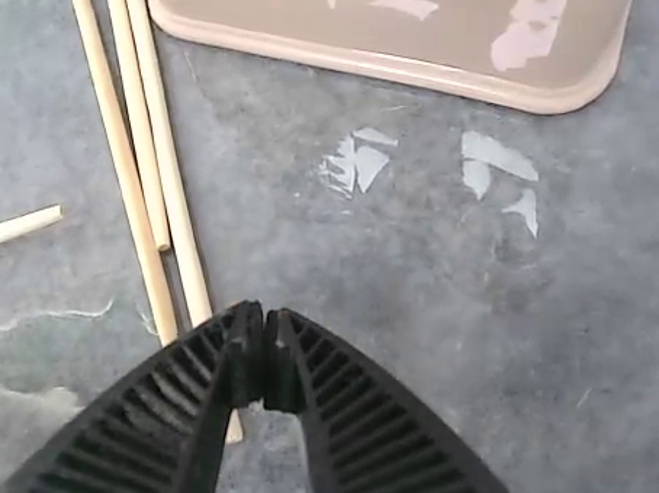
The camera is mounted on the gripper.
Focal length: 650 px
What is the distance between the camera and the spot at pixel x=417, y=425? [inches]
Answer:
3.8 in
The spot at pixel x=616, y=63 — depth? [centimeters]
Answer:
18.2 cm
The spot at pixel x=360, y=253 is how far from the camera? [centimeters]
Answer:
17.9 cm
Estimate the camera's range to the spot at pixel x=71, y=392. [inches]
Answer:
7.0 in
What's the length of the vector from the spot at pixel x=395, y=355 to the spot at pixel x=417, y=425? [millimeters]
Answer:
71 mm
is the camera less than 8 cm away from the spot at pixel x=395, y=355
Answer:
no
